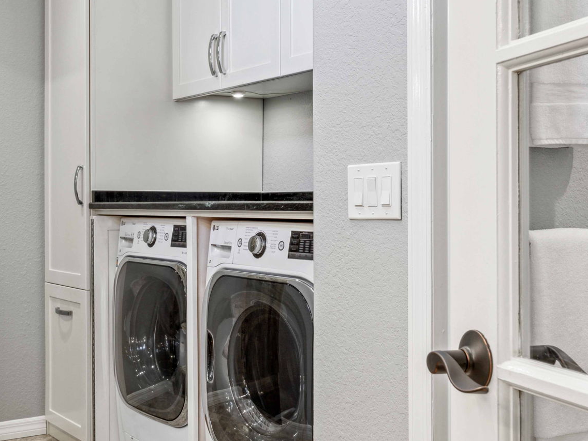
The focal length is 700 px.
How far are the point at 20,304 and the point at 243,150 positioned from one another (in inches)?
50.1

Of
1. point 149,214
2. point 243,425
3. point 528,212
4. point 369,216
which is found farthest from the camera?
point 149,214

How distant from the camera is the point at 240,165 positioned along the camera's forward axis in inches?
130

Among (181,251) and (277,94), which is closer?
(181,251)

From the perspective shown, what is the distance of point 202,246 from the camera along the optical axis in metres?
2.31

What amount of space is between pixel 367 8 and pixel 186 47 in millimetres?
1905

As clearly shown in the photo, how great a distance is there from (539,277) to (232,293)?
1.37 meters

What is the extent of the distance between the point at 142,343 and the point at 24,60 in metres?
1.52

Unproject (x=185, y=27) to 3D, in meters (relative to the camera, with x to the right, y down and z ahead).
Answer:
(-0.48, -0.84, 3.04)

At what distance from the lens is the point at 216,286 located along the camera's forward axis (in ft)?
7.17

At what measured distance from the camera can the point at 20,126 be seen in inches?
128

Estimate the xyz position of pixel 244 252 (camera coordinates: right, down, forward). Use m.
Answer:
(-0.15, 0.09, 2.07)

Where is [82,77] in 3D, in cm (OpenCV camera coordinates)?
(-89, -60, 292)

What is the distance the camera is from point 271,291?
1.97 m

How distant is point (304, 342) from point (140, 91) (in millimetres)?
1610

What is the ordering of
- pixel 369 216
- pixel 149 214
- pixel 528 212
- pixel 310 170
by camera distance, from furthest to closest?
pixel 310 170 > pixel 149 214 > pixel 369 216 > pixel 528 212

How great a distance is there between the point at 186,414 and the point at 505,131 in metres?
1.79

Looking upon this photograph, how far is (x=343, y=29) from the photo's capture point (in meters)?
1.33

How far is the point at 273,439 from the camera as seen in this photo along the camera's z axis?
1.98m

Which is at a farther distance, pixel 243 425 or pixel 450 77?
pixel 243 425

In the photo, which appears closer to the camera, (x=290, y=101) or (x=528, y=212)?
(x=528, y=212)

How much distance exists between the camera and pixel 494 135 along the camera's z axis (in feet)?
2.91

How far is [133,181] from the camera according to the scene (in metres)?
3.00
